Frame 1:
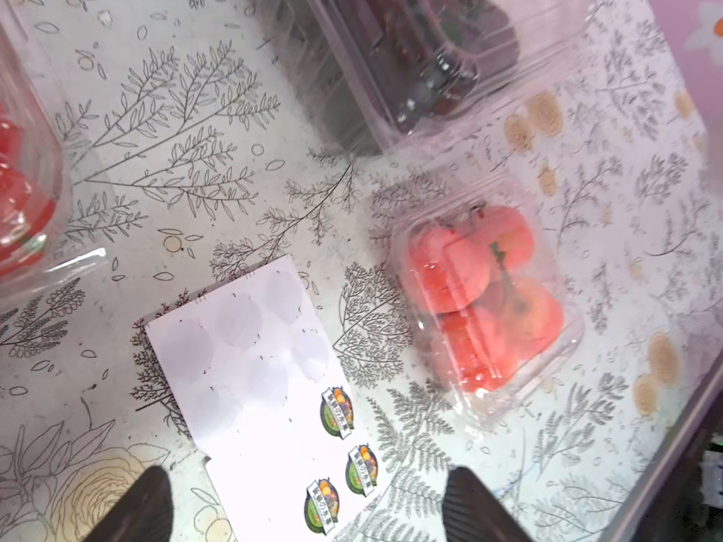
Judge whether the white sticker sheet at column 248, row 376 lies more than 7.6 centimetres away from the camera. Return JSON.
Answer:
{"value": true}
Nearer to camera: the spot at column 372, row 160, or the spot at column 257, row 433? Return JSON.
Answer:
{"value": "spot at column 257, row 433"}
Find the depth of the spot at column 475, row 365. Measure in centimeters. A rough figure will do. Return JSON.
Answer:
{"value_cm": 20}
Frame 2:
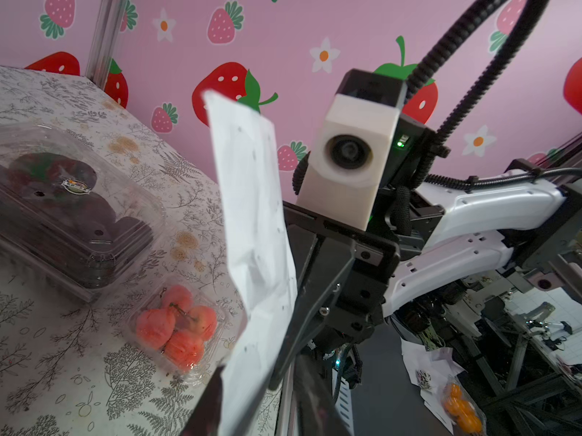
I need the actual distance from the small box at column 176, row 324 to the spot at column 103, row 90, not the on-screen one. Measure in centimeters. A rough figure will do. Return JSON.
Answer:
{"value_cm": 70}
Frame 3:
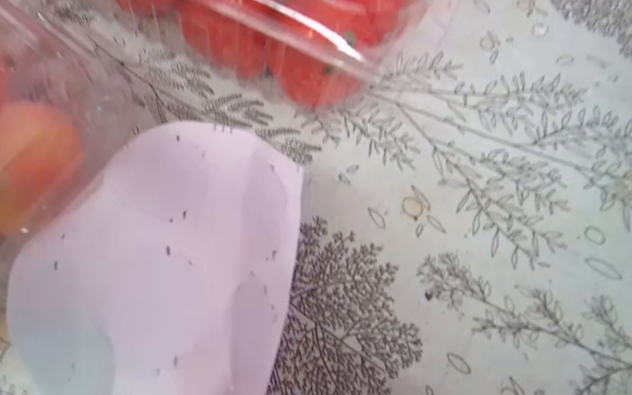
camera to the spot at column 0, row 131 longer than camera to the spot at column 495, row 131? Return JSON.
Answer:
{"value": false}
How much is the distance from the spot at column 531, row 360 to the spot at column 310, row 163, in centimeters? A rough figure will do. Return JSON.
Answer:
{"value_cm": 9}
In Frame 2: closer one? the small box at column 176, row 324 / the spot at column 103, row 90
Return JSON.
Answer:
{"value": "small box at column 176, row 324"}
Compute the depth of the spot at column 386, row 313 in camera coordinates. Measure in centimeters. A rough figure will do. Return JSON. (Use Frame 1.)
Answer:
{"value_cm": 22}
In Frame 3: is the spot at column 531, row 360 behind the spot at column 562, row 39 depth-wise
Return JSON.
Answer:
{"value": false}
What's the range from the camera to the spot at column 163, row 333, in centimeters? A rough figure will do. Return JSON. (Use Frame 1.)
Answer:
{"value_cm": 16}
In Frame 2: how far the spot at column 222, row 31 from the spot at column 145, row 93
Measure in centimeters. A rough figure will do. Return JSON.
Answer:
{"value_cm": 26}
